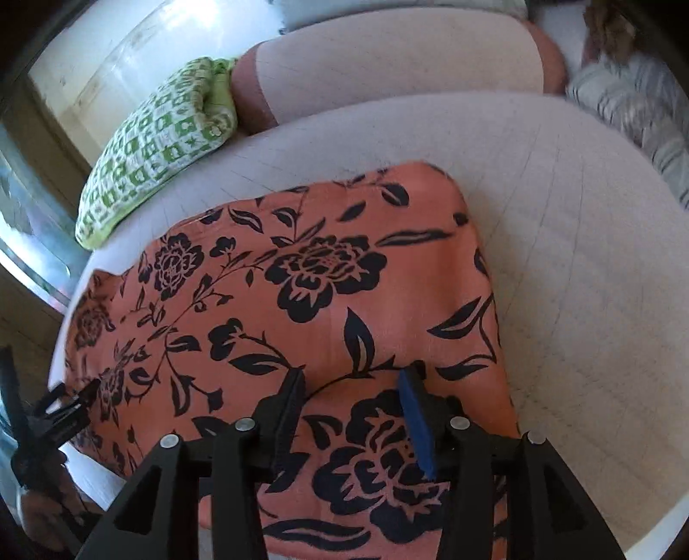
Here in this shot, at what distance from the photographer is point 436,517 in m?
0.08

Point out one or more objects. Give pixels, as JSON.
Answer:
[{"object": "pink bolster", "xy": [387, 55]}]

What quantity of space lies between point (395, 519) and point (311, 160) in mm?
369

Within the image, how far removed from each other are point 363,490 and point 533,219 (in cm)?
24.1

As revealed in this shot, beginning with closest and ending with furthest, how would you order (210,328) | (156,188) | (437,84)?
(210,328) → (437,84) → (156,188)

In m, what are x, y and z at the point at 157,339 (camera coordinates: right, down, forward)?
(-0.149, 0.029, 0.166)

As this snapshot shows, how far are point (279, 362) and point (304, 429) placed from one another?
0.128 feet

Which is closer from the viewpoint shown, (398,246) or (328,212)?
(398,246)

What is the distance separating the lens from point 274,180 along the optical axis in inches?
12.29

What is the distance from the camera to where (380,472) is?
0.10 meters

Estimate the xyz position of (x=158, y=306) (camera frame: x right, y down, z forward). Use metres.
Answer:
(-0.182, 0.004, 0.205)

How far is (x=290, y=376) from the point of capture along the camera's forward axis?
0.11 meters

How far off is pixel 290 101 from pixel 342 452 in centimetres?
59.6

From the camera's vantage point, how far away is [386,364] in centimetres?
12.2

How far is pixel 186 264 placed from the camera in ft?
0.71

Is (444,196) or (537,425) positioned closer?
(537,425)

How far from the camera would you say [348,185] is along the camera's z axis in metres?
0.21

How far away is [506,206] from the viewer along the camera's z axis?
0.656ft
